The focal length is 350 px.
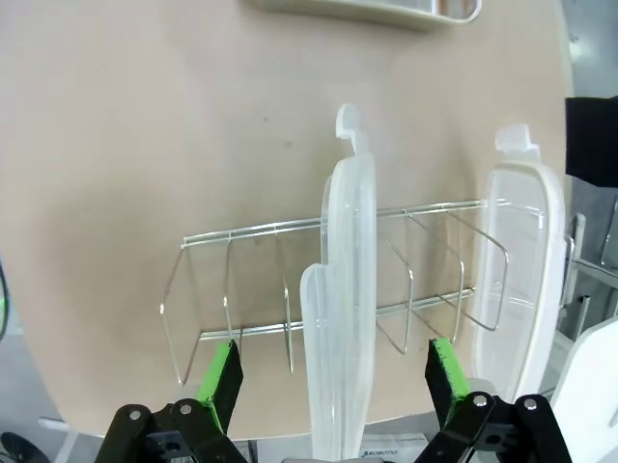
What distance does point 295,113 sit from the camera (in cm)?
25.7

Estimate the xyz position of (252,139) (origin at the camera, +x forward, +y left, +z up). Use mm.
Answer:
(258, 43, 76)

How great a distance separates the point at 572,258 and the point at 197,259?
173.7cm

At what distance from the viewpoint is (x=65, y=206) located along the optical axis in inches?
9.69

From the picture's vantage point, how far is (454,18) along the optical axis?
247mm

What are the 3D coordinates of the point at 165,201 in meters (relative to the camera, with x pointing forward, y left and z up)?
(0.259, 0.113, 0.030)

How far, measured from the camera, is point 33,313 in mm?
264

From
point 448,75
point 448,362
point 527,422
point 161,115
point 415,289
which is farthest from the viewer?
point 415,289

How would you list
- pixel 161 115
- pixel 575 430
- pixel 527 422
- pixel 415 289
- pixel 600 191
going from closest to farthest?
1. pixel 527 422
2. pixel 161 115
3. pixel 415 289
4. pixel 575 430
5. pixel 600 191

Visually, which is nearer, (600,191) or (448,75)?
(448,75)

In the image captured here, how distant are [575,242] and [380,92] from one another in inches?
63.69

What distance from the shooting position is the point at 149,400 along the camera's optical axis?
11.92 inches

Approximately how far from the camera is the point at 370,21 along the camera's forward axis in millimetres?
246

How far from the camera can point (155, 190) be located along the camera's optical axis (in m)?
0.256

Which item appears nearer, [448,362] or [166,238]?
[448,362]

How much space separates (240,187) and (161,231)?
7.3 cm

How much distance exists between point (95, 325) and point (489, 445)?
318 mm

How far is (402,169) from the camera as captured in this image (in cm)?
28.1

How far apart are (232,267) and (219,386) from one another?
0.175 meters

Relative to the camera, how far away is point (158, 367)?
295 mm

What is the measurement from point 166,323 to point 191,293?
3.9 cm

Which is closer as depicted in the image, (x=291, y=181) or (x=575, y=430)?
(x=291, y=181)

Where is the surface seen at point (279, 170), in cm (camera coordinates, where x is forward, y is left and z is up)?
(26.7, 2.3, 5.4)
